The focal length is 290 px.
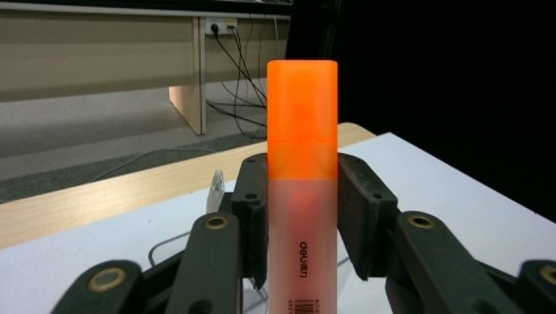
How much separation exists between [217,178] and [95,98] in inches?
91.93

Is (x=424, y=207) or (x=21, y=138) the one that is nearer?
(x=424, y=207)

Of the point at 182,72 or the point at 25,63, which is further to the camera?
the point at 182,72

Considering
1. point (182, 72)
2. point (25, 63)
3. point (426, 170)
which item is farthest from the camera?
point (182, 72)

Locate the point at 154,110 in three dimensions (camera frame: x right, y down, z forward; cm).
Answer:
(-87.5, -33.0, 200.5)

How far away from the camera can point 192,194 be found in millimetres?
352

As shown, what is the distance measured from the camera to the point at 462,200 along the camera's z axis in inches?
15.80

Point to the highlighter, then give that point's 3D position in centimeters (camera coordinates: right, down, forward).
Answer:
(302, 196), at (0.7, 1.2, 8.4)

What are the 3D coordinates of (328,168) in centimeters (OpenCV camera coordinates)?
(1.5, 0.3, 8.6)

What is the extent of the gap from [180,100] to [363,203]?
2.00 metres

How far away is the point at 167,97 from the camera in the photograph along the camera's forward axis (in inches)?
87.46

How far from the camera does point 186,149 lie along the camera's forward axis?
1.66m

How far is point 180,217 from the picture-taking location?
318 millimetres

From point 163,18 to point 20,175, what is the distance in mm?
1000

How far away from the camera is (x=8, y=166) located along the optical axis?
137.0 centimetres

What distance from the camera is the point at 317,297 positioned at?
0.282ft

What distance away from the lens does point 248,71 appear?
1.69 metres

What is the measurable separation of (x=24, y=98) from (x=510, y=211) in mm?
1713
